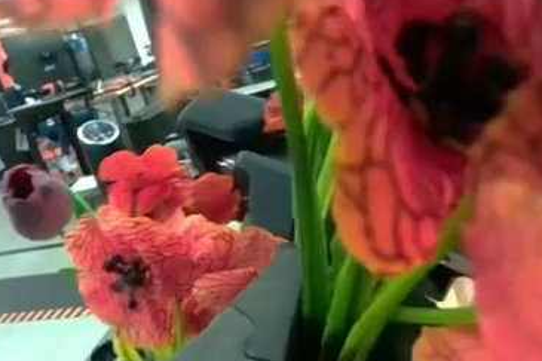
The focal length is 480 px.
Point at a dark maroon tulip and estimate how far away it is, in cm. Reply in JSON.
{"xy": [37, 199], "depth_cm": 24.2}
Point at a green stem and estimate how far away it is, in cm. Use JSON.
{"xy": [423, 317], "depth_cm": 7.0}
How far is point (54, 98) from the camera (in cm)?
380.8
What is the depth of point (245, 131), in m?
0.16
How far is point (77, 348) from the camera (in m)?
2.18
